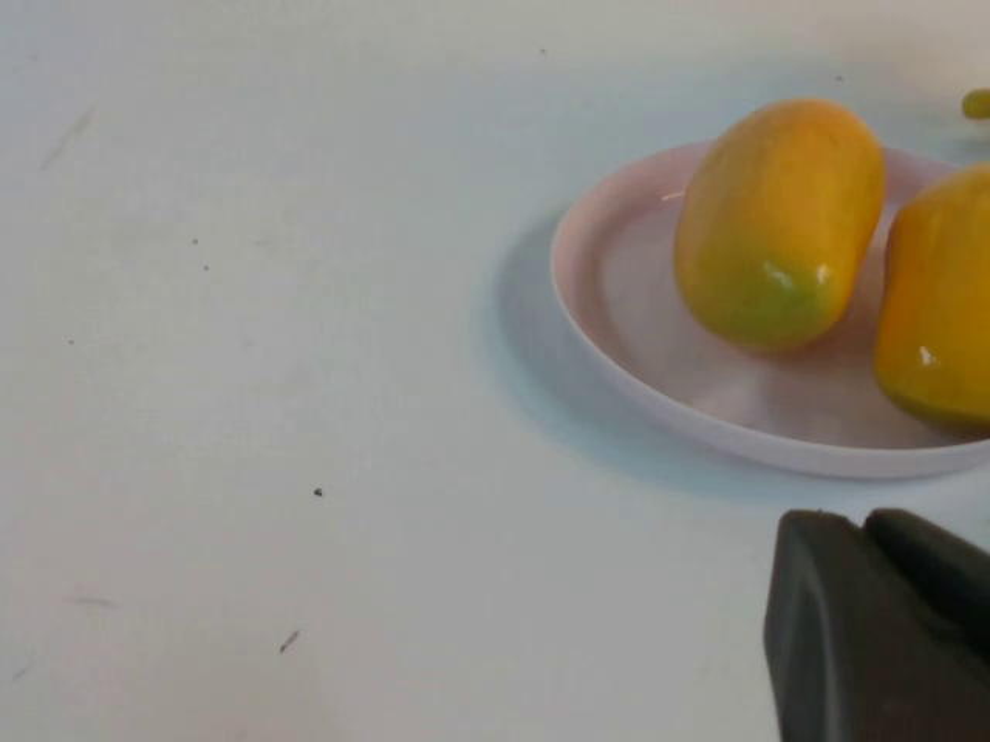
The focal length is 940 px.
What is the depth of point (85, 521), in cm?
28.0
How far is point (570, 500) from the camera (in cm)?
28.3
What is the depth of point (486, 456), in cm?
29.7
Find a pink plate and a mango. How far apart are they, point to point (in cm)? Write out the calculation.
Pink plate: pixel (809, 410), depth ≈ 30.6 cm
Mango: pixel (785, 192), depth ≈ 28.9 cm
Gap in the image plane ≈ 6.9 cm
Depth gap = 30.6 − 28.9 = 1.7 cm
Distance = √(gap in the image plane² + depth gap²) = √(6.9² + 1.7²) = 7.1 cm
